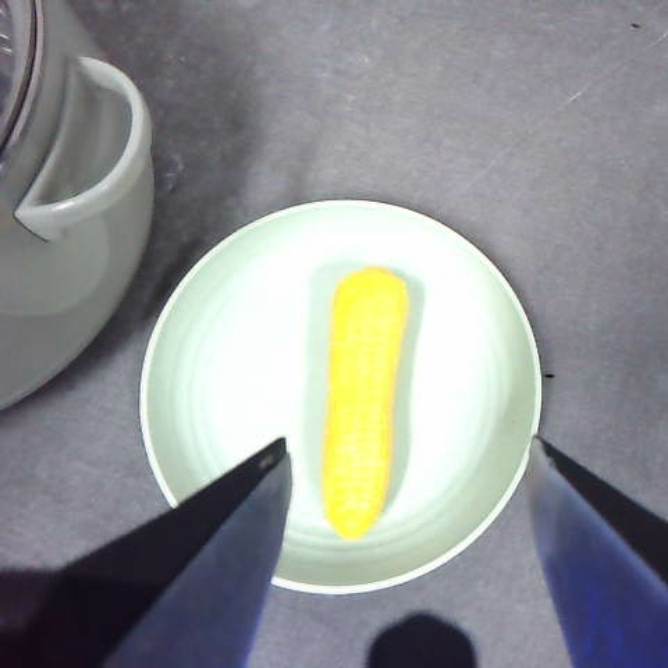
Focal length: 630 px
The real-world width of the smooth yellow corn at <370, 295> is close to 1.3 inches.
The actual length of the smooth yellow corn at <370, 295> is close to 5.2 inches.
